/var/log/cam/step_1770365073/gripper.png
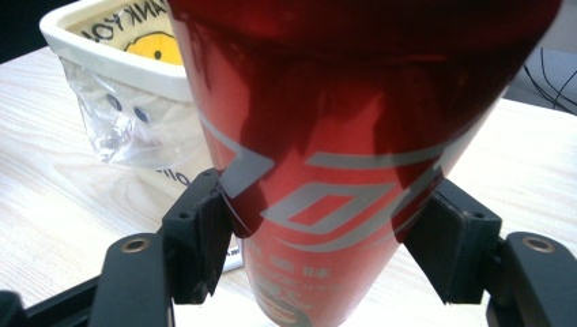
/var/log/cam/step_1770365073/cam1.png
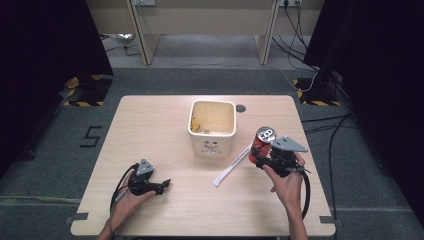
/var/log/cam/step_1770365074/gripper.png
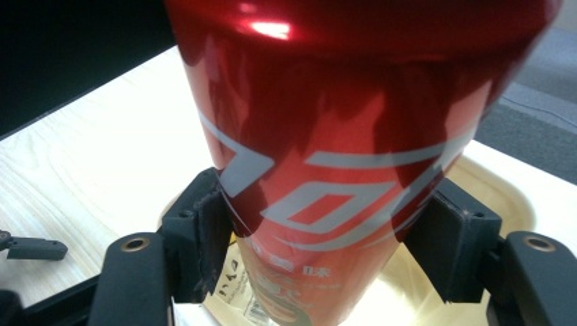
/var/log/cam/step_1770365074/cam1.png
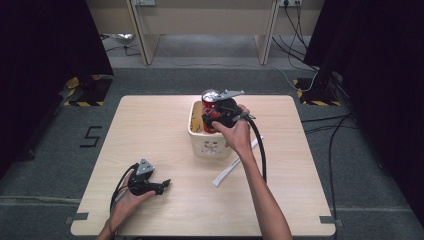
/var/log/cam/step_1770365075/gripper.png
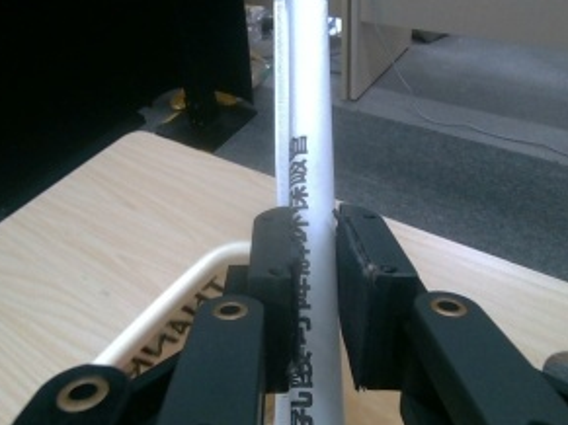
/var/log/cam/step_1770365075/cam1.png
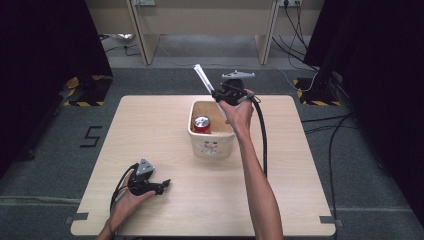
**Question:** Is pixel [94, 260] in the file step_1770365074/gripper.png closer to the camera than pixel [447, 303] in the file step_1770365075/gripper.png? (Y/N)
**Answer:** N

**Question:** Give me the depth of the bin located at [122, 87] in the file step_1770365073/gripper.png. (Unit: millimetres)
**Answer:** approx. 178 mm

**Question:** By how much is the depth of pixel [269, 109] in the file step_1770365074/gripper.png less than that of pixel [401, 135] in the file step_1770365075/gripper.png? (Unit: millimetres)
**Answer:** 1534 mm

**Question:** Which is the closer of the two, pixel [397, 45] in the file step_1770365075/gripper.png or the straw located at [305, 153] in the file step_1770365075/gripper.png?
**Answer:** the straw located at [305, 153] in the file step_1770365075/gripper.png

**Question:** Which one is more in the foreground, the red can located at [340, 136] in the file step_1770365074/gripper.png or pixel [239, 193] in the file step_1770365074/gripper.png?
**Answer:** the red can located at [340, 136] in the file step_1770365074/gripper.png

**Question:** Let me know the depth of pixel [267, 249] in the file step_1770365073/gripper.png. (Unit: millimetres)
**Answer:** approx. 73 mm

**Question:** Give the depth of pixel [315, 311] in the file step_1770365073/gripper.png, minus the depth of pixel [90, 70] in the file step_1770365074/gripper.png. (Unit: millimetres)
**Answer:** -593 mm

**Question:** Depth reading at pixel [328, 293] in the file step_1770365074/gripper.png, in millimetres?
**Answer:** approx. 83 mm

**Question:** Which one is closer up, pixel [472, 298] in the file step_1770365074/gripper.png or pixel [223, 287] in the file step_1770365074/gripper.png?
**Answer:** pixel [472, 298] in the file step_1770365074/gripper.png

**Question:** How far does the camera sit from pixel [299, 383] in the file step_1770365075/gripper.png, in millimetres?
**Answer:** approx. 84 mm

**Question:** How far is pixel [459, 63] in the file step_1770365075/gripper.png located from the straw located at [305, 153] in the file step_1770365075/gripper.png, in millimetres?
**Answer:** approx. 2074 mm

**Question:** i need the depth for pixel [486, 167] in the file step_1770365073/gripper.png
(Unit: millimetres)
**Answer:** approx. 309 mm

